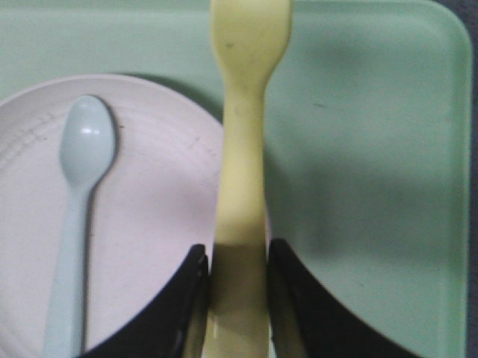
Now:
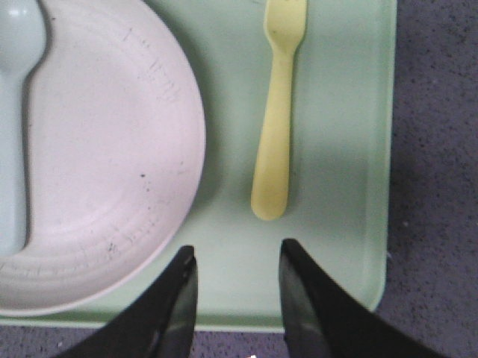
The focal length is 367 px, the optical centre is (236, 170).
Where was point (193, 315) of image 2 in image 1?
on the gripper
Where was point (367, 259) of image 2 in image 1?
out of view
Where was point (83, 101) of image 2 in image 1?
[146, 210]
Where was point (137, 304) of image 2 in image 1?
on the gripper
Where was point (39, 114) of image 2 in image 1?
[101, 222]
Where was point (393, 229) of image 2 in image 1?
out of view
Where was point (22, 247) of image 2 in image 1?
out of view
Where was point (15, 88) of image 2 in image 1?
[80, 198]
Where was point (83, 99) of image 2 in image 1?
[146, 207]
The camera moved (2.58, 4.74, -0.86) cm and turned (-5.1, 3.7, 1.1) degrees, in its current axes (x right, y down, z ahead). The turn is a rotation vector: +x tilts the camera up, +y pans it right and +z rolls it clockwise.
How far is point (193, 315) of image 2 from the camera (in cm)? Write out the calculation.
Same point in image 1: it moves with the camera, so can't triangulate
Depth by eye ≈ 9.9 cm
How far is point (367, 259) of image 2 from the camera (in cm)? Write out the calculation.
Same point in image 1: out of view, so can't triangulate
Depth by eye ≈ 22.6 cm
